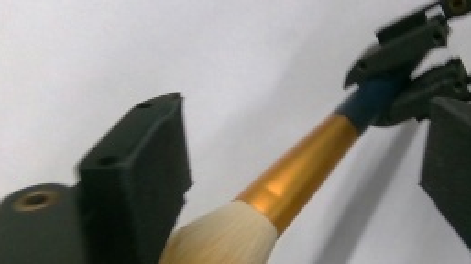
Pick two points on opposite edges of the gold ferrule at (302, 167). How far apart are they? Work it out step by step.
Physical size: about 1.3 cm
Edge pixels: (286, 154), (320, 182)
Apparent size = sqrt((320 - 286)^2 + (182 - 154)^2) = 44 px
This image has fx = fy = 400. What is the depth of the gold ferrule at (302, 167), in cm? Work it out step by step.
Distance from the camera = focal length * physical size / apparent size = 400 * 1.3 / 44 = 11.8 cm
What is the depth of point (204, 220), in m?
0.094
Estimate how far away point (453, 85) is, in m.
0.141
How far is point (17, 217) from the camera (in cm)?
7.0
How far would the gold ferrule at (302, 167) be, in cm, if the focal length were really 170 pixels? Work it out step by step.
Distance from the camera = focal length * physical size / apparent size = 170 * 1.3 / 44 = 5.0 cm
